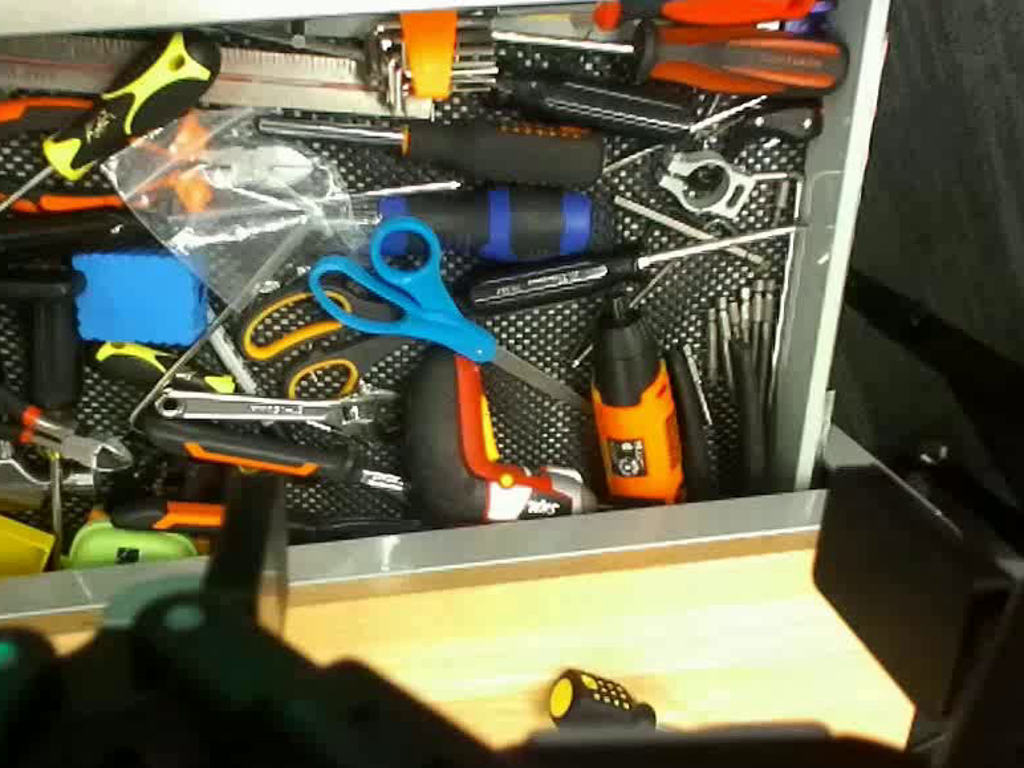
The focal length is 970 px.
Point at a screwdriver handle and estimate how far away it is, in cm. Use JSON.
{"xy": [600, 699], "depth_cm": 59.1}
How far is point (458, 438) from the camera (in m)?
0.61
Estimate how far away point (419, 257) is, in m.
0.58
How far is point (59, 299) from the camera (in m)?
0.55
